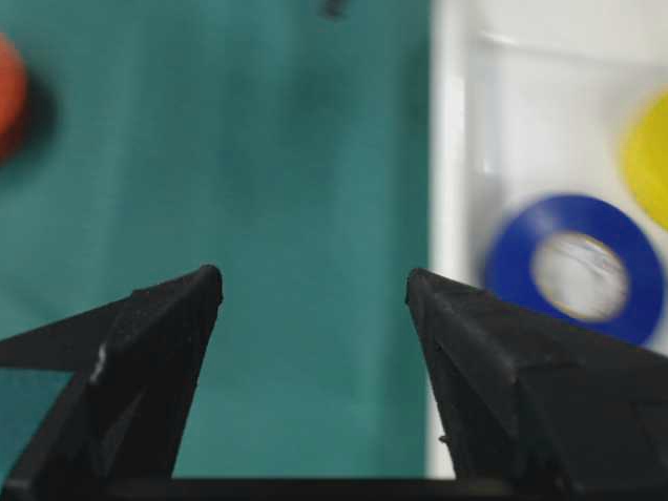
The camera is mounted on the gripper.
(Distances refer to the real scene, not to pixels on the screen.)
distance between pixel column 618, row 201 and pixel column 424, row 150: 4 inches
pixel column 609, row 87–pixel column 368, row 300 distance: 7 inches
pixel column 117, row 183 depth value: 12 inches
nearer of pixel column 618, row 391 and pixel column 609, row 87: Pixel column 618, row 391
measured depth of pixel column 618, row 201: 13 inches
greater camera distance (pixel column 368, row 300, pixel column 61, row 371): Pixel column 368, row 300
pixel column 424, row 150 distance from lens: 13 inches
